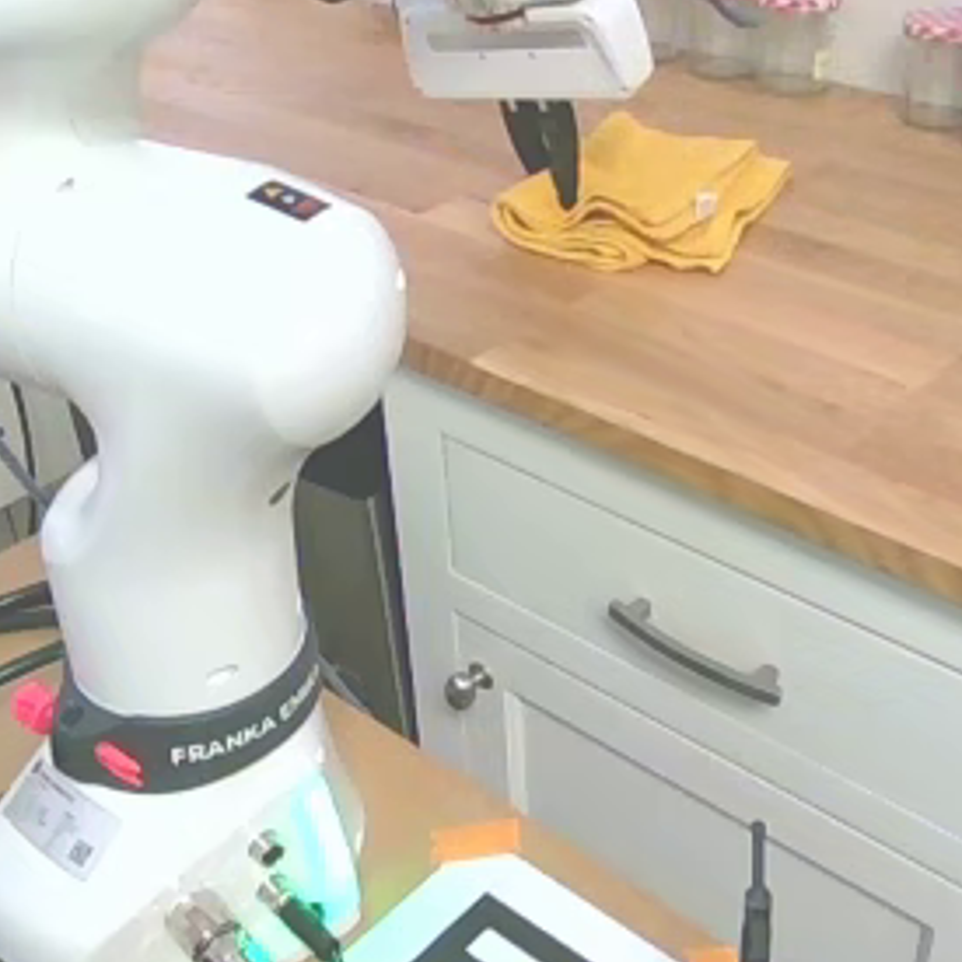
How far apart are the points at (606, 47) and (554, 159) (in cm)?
12.2
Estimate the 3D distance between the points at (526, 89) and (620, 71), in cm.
8.6
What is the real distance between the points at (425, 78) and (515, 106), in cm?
7.8
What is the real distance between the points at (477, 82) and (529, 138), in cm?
5.6
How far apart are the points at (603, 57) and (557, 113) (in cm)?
8.5
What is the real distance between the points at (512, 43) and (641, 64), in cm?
9.7
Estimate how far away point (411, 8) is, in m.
1.01
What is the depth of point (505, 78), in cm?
99.9
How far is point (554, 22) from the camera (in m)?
0.94
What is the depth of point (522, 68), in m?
0.98
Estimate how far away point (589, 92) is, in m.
0.97
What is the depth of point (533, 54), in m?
0.97
